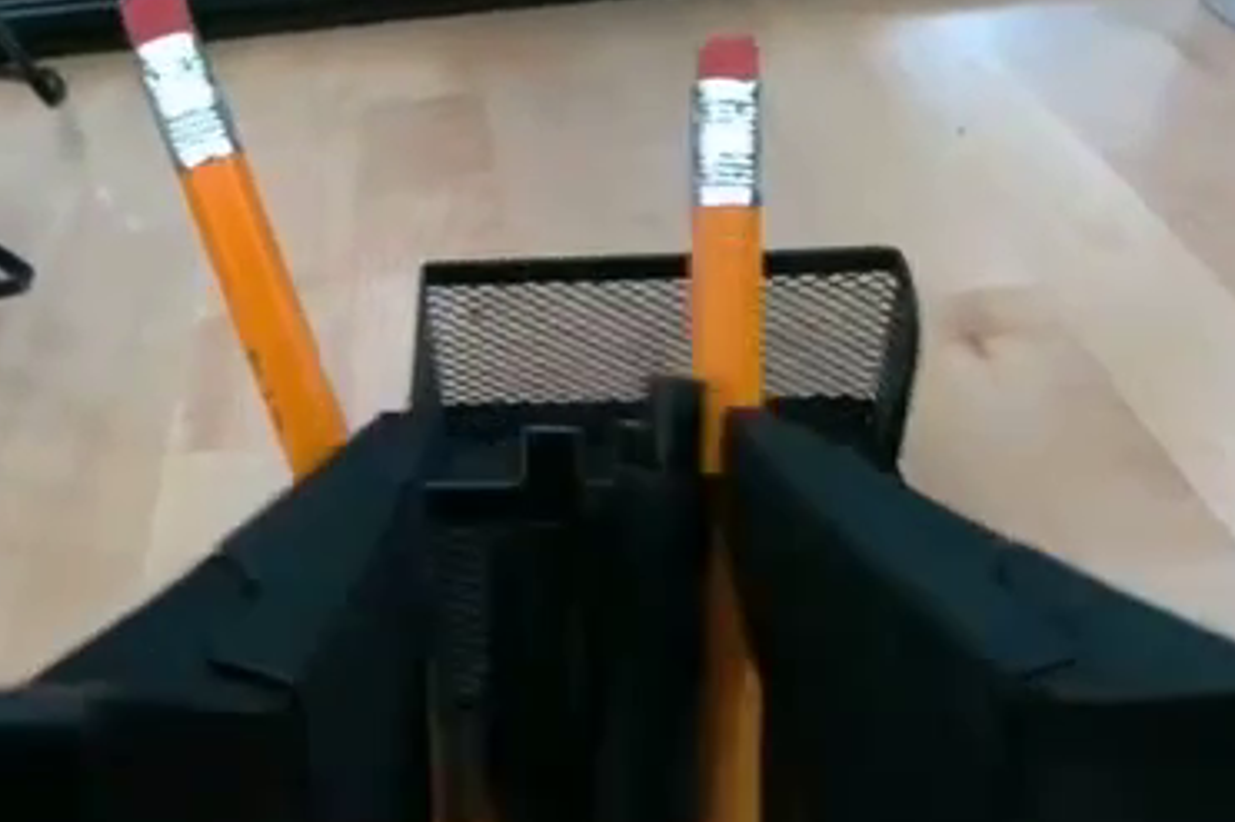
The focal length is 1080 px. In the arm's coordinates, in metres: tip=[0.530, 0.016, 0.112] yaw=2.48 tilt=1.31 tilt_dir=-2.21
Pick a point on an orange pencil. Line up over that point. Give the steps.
Orange pencil: pixel (727, 364)
Where the gripper would land: (562, 474)
Offset right in the image ≈ 0.019 m
Offset up in the image ≈ 0.007 m
Image right, in the arm's axes = (cos(yaw), sin(yaw)) = (cos(2.48), sin(2.48)) = (-0.789, 0.614)
Image up, in the arm's axes = (-sin(yaw), cos(yaw)) = (-0.614, -0.789)
Move = offset right · image right + offset up · image up = 0.019 · (-0.789, 0.614) + 0.007 · (-0.614, -0.789) = (-0.019, 0.006) m
Goal = tip + move = (0.530, 0.016) + (-0.019, 0.006) = (0.511, 0.022) m
Length of the move = √((-0.019)² + 0.006²) = 0.01992 m
Lined up already (within 0.02 m)? 0.01992 < 0.02, so yes
